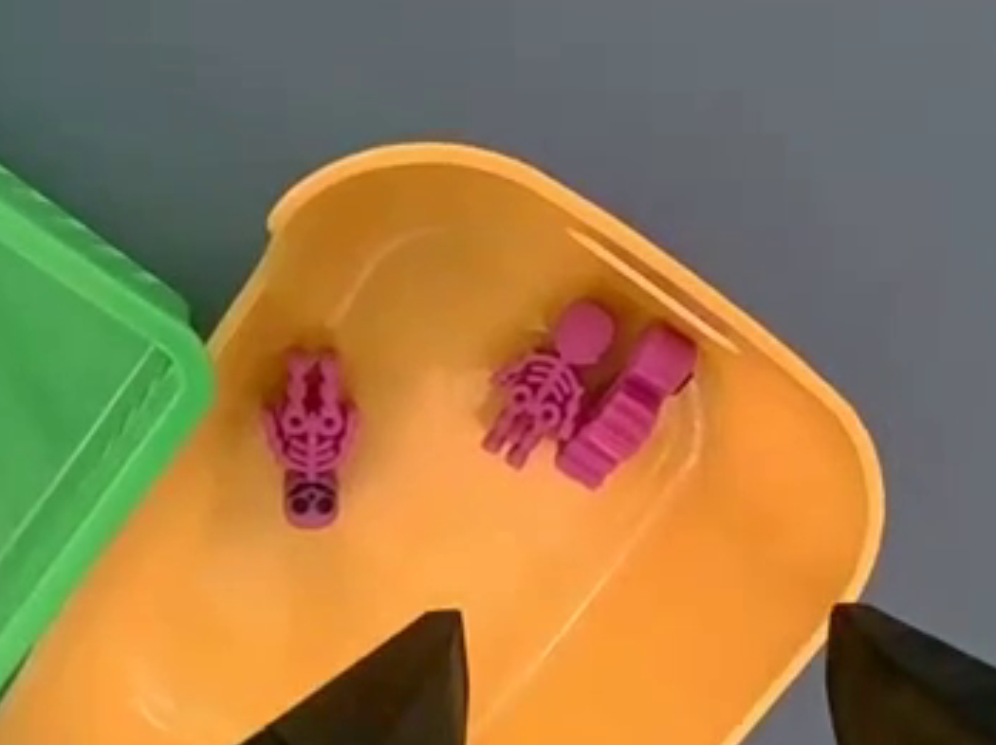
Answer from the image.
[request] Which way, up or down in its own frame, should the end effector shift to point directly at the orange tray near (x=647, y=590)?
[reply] down
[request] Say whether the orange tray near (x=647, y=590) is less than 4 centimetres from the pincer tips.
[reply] no
